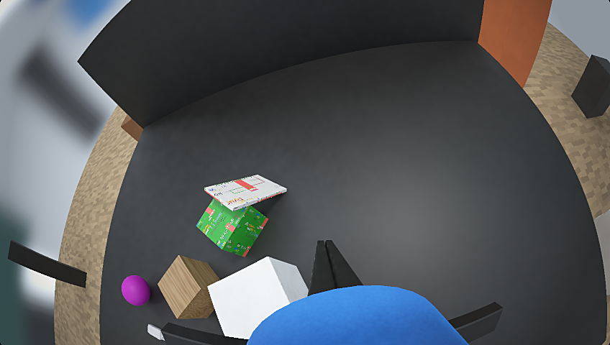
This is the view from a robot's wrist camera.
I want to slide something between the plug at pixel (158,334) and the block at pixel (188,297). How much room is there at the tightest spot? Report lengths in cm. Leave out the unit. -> 10
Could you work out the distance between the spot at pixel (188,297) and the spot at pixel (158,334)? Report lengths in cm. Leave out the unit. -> 16
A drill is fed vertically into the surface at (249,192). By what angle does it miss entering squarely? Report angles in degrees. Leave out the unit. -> 49
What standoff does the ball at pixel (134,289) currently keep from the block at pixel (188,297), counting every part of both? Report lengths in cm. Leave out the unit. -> 9
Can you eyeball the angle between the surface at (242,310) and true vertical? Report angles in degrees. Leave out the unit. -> 90
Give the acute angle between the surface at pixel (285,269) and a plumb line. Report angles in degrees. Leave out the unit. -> 0
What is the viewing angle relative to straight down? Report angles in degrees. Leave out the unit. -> 34
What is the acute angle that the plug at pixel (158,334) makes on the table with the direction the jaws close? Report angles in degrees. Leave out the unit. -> 3
